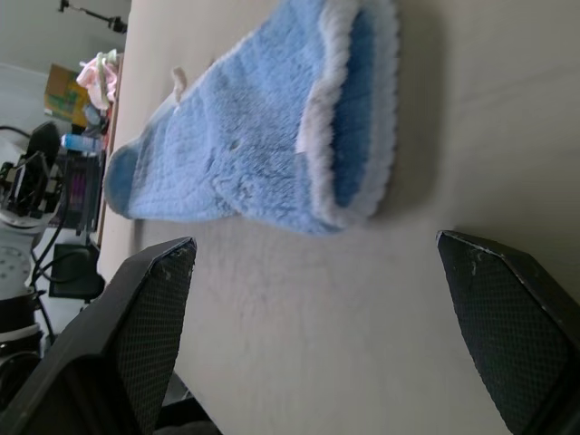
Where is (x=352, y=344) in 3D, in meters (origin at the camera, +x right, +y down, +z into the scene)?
(0.024, 0.046, 0.129)

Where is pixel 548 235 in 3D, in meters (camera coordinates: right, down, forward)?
(0.064, 0.004, 0.086)

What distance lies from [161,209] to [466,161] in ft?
0.729

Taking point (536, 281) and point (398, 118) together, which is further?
point (398, 118)

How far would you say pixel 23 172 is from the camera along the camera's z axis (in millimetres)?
342

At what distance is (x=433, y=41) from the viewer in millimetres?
106

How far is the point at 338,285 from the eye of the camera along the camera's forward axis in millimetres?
137

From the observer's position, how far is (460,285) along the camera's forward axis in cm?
8.6

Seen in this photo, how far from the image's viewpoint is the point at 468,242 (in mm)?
83

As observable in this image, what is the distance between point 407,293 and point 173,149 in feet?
0.634

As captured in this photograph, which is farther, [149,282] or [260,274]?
[260,274]

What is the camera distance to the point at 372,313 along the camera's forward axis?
0.400ft

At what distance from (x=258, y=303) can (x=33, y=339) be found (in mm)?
387

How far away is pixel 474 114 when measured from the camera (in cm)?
9.7

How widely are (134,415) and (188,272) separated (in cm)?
3.8

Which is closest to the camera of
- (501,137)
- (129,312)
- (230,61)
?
(129,312)

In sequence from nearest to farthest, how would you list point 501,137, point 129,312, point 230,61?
1. point 129,312
2. point 501,137
3. point 230,61

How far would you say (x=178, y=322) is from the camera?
8.4 centimetres

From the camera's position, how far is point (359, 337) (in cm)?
12.6

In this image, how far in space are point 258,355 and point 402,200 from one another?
0.376 ft

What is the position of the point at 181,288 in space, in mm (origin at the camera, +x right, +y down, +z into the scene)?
(-25, 17, 87)

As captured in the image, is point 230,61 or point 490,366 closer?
point 490,366

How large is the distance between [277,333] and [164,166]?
0.526 feet
